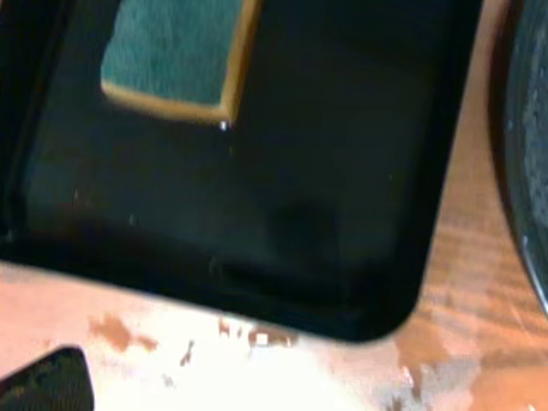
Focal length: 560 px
Q: what is the distance from camera to the surface at 483,310 minus the distance to the surface at 69,372
A: about 157 mm
Q: From where this photo was taken, how far away is the green-and-yellow sponge @ 190,0?
A: about 234 mm
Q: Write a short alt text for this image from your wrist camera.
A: A green-and-yellow sponge in a black tray on a wet, brownish surface.
Q: Work out how far the surface at 451,377 is from the camera's viewpoint.
A: about 250 mm
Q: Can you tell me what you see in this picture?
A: I see a black tray with a green-topped sponge in it, resting on a wet, shiny orange-brown surface, with part of a dark, curved object at the right edge.
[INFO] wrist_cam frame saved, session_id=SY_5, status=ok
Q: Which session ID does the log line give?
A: SY_5
Q: Are the camera and the surface at 512,252 more than 100 mm apart?
A: yes
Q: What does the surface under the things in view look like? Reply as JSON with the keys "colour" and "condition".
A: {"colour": "orange-brown", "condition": "wet and shiny"}
